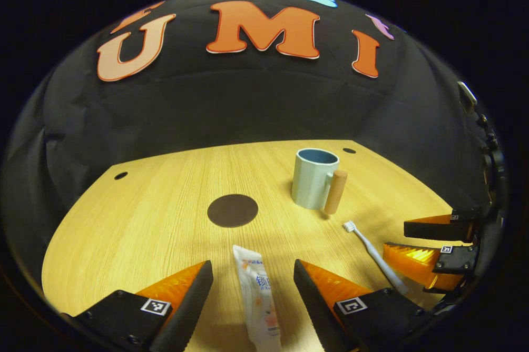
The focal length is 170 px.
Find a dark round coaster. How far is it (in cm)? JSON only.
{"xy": [234, 208], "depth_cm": 30.0}
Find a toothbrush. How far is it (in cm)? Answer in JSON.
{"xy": [349, 224], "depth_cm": 23.7}
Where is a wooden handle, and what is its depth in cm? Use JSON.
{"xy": [339, 179], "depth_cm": 19.8}
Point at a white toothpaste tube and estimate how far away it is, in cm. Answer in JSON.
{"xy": [255, 284], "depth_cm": 16.9}
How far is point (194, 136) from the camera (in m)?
0.51
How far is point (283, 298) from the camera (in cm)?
16.1
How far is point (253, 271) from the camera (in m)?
0.18
